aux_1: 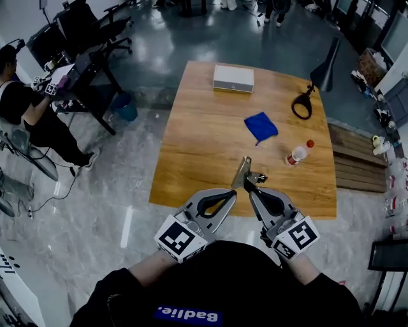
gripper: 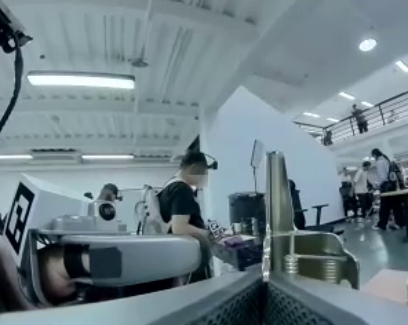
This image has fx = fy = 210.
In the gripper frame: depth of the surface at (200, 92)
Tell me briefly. Close to 3.18 m.
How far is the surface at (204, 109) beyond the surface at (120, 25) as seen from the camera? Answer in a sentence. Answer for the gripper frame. The gap is 1.41 m.
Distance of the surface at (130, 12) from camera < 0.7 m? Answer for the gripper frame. No.
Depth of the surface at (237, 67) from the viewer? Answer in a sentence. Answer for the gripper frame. The depth is 2.20 m.
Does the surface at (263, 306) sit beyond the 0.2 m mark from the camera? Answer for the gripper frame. No.
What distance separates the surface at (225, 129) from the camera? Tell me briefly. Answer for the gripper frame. Approximately 3.39 m.
